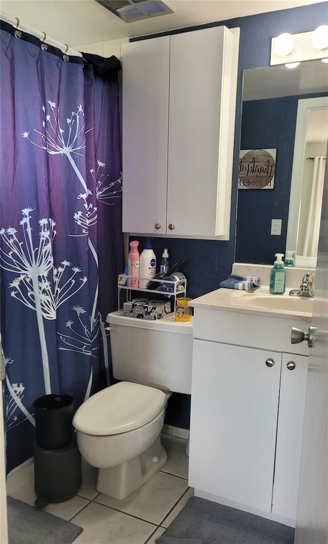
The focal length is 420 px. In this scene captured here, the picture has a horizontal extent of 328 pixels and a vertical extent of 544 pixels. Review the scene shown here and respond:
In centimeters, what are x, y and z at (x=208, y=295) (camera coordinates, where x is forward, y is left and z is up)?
(192, -20, -10)

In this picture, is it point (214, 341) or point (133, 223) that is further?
point (133, 223)

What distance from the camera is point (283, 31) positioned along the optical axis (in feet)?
6.35

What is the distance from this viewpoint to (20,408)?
1890 millimetres

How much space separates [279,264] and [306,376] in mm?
574

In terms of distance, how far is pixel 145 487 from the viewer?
6.58 feet

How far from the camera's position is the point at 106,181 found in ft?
7.46

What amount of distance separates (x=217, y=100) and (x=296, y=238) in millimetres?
748

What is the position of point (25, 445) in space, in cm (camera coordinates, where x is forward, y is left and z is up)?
(198, 65, -81)

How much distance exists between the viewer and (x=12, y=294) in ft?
5.86

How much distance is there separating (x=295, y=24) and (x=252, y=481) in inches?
78.5

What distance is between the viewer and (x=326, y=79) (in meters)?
1.89

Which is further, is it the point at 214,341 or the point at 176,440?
the point at 176,440

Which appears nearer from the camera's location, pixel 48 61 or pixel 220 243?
pixel 48 61

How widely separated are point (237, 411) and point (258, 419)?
90 mm

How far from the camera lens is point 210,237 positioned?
7.02ft

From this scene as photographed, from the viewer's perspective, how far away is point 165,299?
2383 millimetres

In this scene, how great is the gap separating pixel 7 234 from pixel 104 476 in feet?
3.84

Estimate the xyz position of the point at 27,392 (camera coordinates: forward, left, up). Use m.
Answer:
(1.91, 0.61, -0.54)

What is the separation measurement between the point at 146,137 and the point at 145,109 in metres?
0.13

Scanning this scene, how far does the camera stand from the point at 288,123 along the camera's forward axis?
198cm
